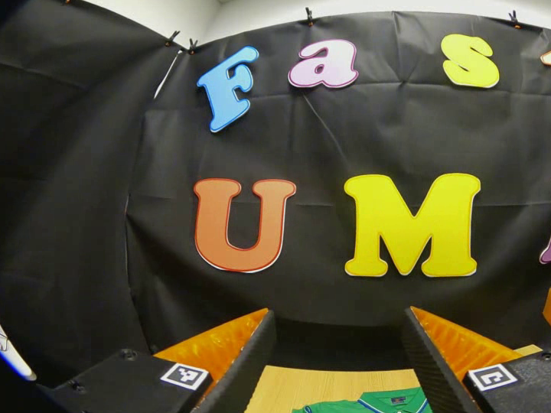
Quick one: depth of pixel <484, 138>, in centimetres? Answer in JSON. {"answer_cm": 42.8}
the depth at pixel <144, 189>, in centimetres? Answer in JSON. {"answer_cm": 66.7}
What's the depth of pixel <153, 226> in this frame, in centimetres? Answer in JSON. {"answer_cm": 65.6}
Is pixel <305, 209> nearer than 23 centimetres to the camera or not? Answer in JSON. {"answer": false}
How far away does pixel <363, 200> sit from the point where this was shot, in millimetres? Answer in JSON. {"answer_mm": 529}
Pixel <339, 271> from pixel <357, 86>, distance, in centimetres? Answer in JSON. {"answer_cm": 54.2}
